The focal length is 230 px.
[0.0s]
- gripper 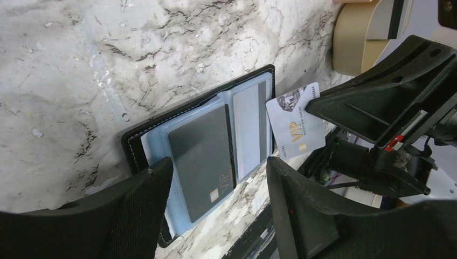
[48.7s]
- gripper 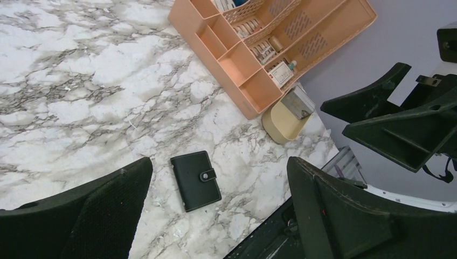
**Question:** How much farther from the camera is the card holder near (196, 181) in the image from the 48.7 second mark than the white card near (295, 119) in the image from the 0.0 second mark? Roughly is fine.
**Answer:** 207 mm.

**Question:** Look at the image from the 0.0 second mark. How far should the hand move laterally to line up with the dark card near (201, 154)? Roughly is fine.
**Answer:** 14 mm left.

